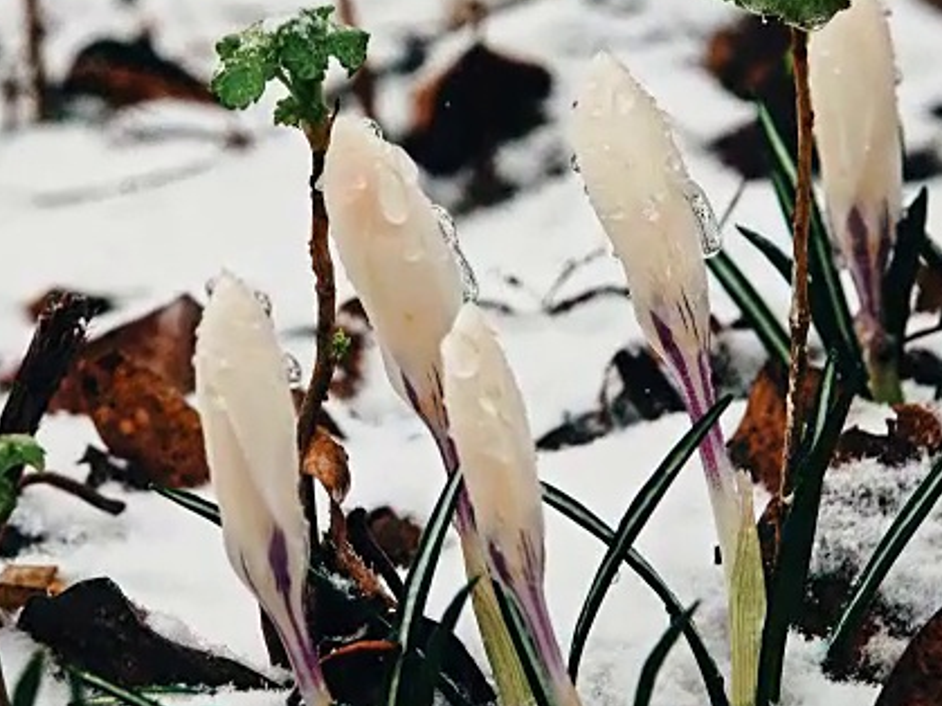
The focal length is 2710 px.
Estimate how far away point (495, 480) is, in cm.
37.7
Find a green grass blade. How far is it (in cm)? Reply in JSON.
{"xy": [801, 533], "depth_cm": 41.1}
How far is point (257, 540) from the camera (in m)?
0.382
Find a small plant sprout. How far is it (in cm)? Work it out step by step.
Location: (671, 302)
Edges: (608, 55), (752, 702)
Apparent size = √((752 − 608)² + (702 − 55)²) = 663 px
Actual size ≈ 10.0 cm
Distance = focal length × actual size ÷ apparent size = 2710 × 10.0 ÷ 663 = 40.9 cm
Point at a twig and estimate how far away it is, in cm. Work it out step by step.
Location: (801, 261)
Edges: (779, 554), (805, 32)
Apparent size = √((805 − 779)² + (554 − 32)²) = 523 px
Actual size ≈ 8.2 cm
Distance = focal length × actual size ÷ apparent size = 2710 × 8.2 ÷ 523 = 42.5 cm
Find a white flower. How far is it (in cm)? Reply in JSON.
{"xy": [859, 136], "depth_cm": 47.4}
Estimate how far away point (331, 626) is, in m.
0.430
